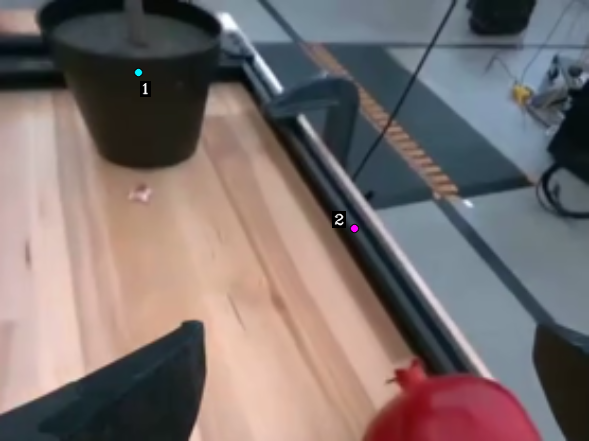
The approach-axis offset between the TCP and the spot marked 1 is 0.22 m.
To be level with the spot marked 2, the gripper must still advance 0.23 m.
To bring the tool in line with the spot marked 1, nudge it left.
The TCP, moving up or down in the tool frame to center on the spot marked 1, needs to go 0.07 m up.
